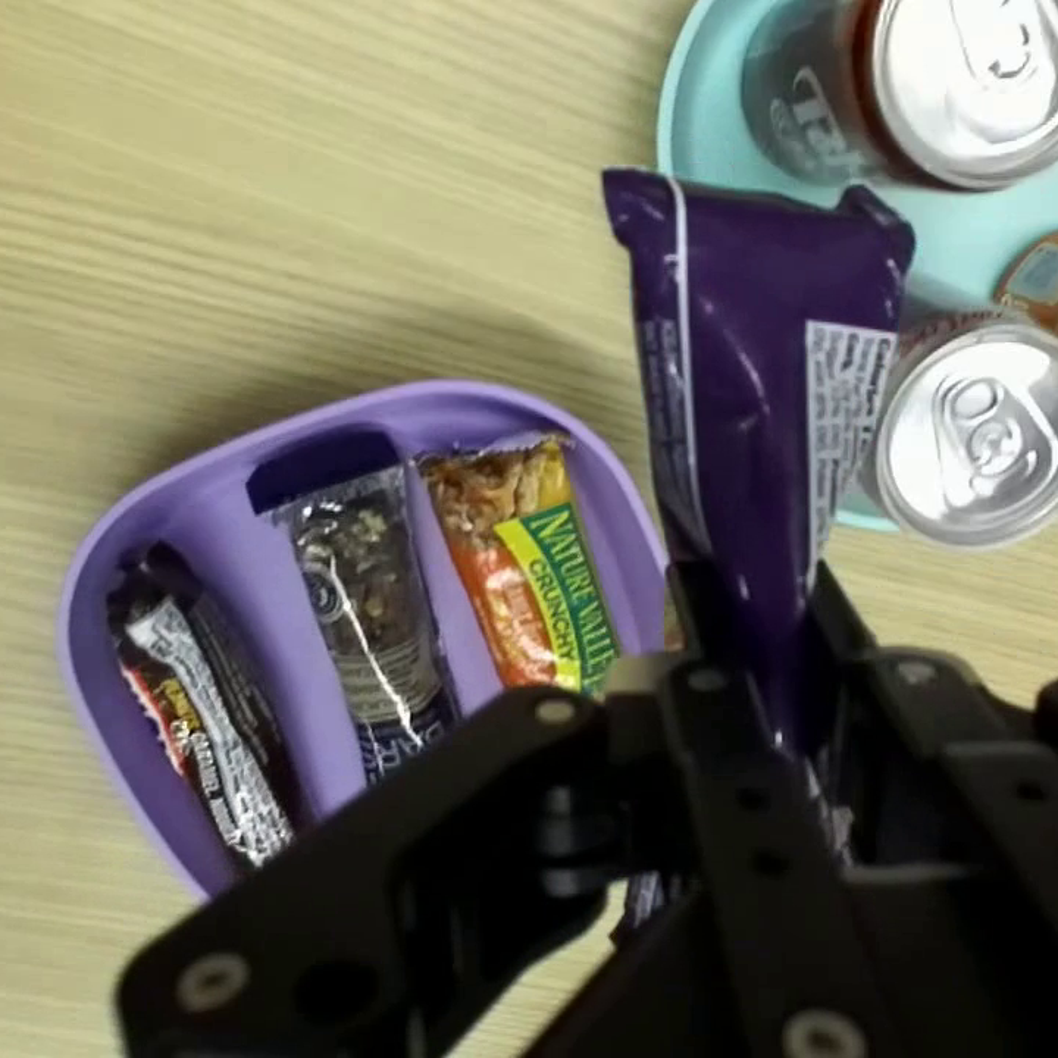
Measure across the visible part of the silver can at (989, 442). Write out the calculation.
Real size ≈ 5.5 cm
Opposite edges: (973, 547), (1010, 317)
Apparent size = √((1010 - 973)² + (547 - 317)²) = 233 px
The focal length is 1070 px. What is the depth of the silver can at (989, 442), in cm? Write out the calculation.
Distance = focal length · real size / apparent size = 1070 · 5.5 / 233 = 25.3 cm
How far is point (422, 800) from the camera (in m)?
0.106
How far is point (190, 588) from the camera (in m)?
0.323
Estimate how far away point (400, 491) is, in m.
0.328
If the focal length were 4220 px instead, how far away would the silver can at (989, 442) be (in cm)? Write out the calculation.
Distance = focal length · real size / apparent size = 4220 · 5.5 / 233 = 99.6 cm
